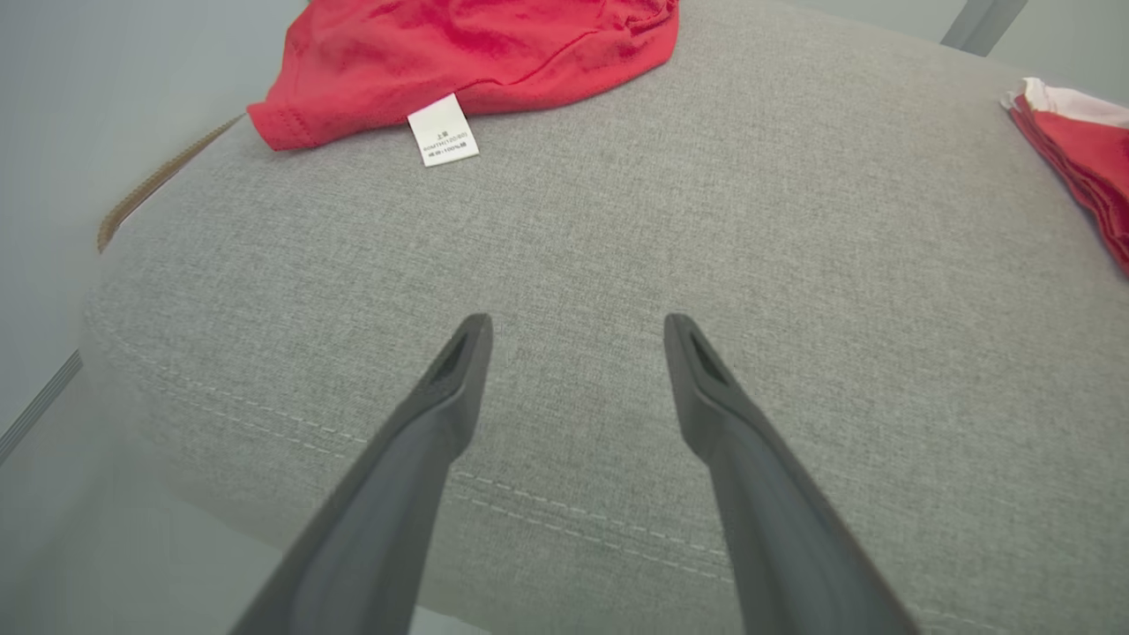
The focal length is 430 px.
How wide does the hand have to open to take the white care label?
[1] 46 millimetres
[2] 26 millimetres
[2] 26 millimetres
